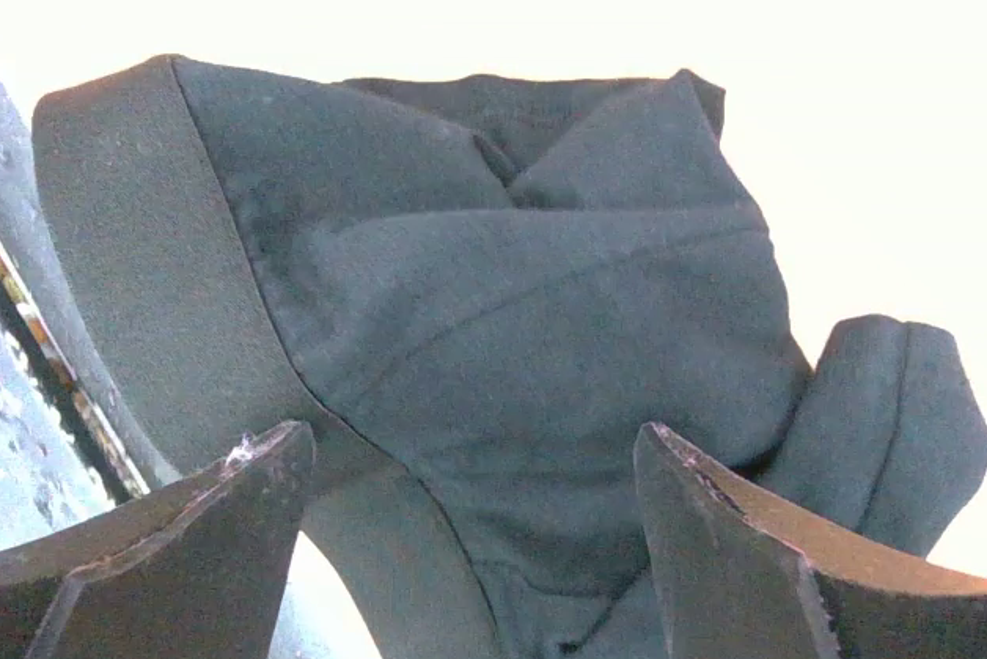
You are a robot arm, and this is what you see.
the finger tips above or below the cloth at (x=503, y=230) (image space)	Below
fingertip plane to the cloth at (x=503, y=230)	3.2 centimeters
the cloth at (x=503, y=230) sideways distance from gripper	Right by 0.7 centimeters
